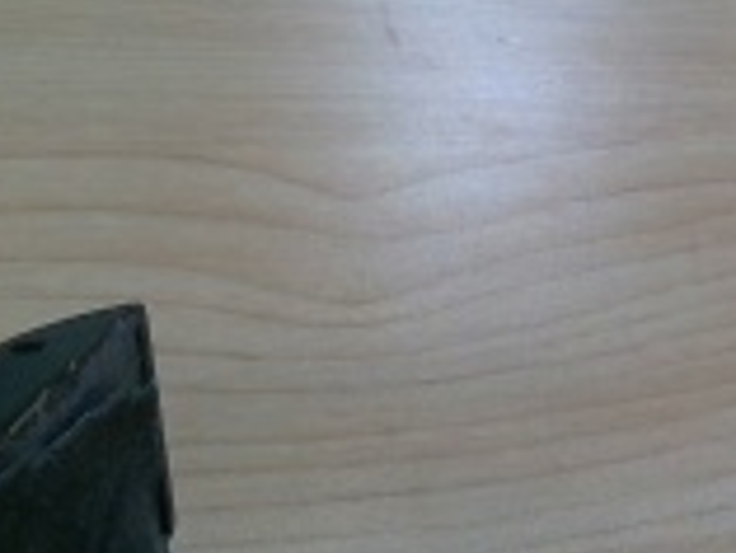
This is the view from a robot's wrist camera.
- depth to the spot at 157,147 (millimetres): 184
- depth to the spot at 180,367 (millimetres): 151
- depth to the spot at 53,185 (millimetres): 176
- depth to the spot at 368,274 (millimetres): 166
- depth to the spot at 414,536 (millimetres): 132
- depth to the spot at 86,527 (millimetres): 80
